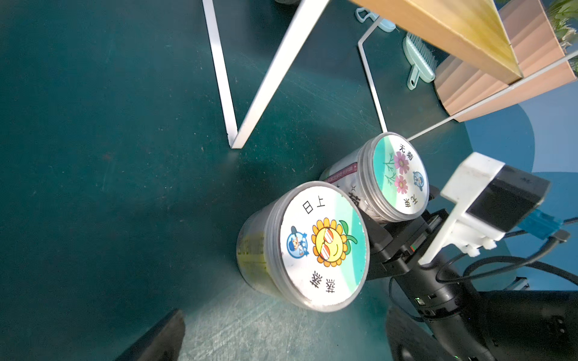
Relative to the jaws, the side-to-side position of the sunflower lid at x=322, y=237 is 2.4cm to the right.
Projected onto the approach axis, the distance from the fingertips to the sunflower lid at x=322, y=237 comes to 4.4cm.
